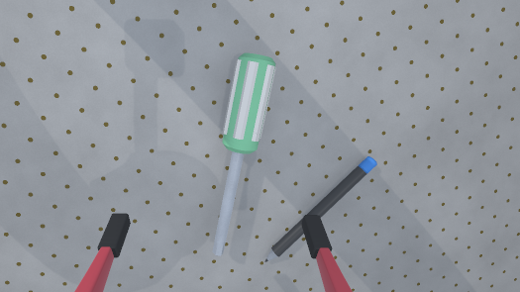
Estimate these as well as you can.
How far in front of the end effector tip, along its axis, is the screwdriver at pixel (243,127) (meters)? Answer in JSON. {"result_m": 0.063}
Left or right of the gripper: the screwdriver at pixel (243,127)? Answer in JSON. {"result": "right"}
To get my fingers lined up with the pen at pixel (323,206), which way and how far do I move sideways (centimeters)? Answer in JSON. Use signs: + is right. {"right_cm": 8.1}
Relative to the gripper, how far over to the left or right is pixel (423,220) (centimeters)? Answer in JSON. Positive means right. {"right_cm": 17.6}
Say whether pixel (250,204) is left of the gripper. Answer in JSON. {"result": false}
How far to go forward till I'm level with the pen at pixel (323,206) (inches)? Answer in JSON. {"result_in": 2.5}
